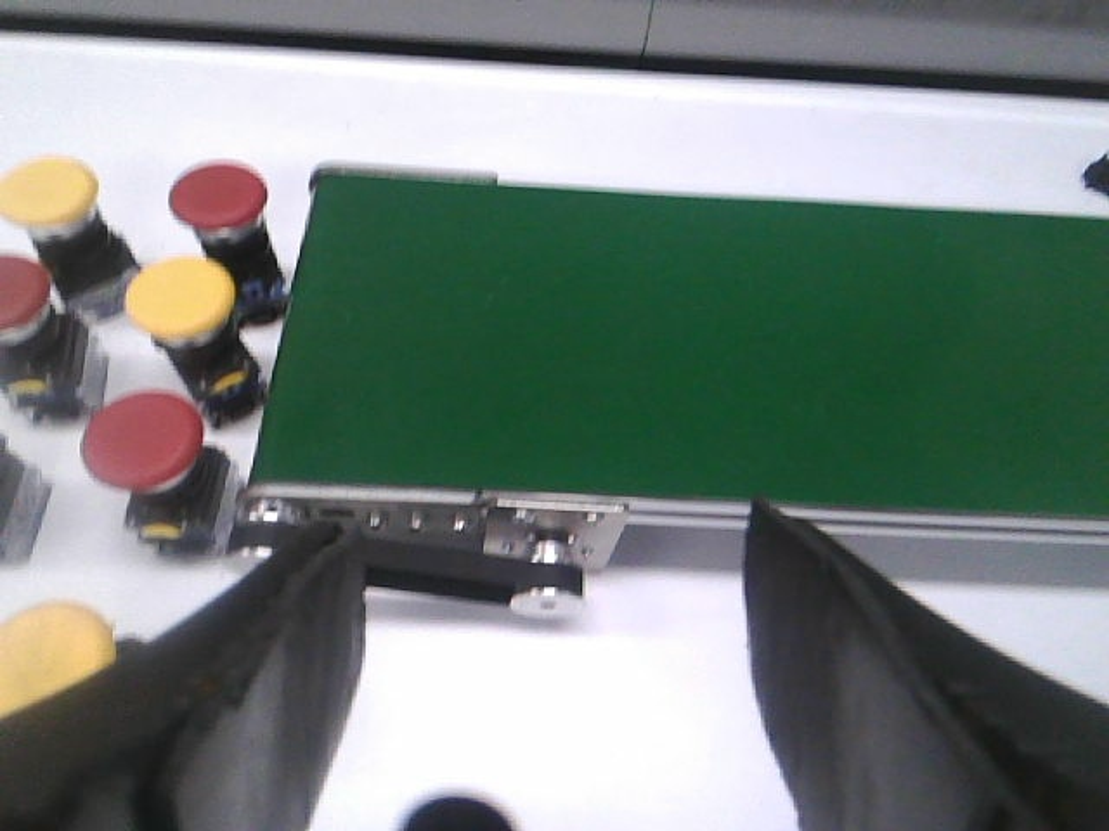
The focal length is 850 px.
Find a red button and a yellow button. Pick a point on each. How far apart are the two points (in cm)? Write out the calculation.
Red button: pixel (144, 440), depth ≈ 28.3 cm
Yellow button: pixel (47, 191), depth ≈ 33.9 cm
Offset across the image ≈ 11.5 cm
Depth offset = 33.9 − 28.3 = 5.6 cm
Distance = √(offset across the image² + depth offset²) = √(11.5² + 5.6²) = 12.8 cm
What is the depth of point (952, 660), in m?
0.079
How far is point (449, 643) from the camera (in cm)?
33.0
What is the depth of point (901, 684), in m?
0.080
